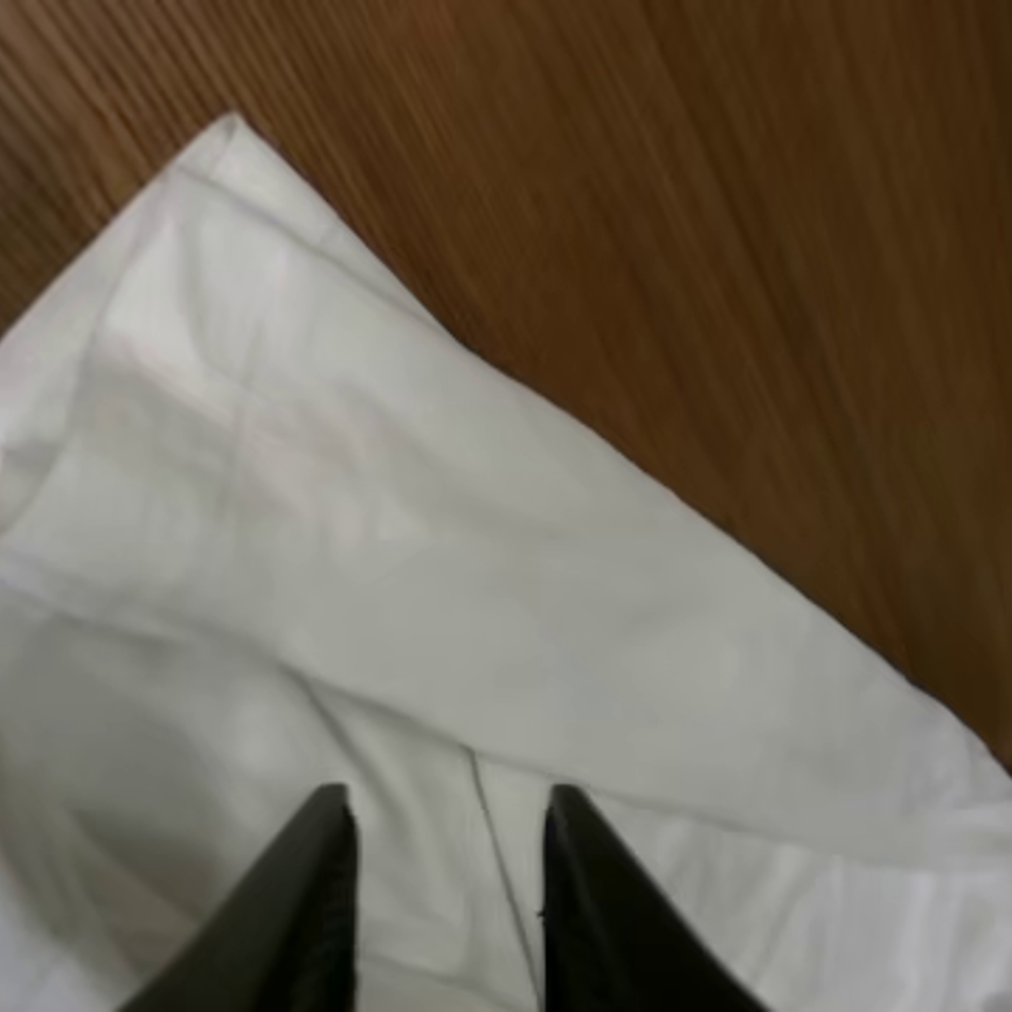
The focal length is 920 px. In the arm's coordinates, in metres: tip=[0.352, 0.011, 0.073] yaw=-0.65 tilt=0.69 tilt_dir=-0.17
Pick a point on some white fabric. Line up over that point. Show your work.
White fabric: at (240, 563)
Where the gripper would land: (169, 633)
Offset right in the picture ≈ 0.012 m
Offset up in the picture ≈ 0.012 m
Picture right, in the arm's axes = (cos(yaw), sin(yaw)) = (cos(-0.65), sin(-0.65)) = (0.796, -0.605)
Picture up, in the arm's axes = (-sin(yaw), cos(yaw)) = (0.605, 0.796)
Move = offset right · picture right + offset up · picture up = 0.012 · (0.796, -0.605) + 0.012 · (0.605, 0.796) = (0.017, 0.002) m
Goal = tip + move = (0.352, 0.011) + (0.017, 0.002) = (0.369, 0.013) m
Distance to move = √(0.017² + 0.002²) = 0.017 m
Lined up already (within 0.02 m)? 0.017 < 0.02, so yes
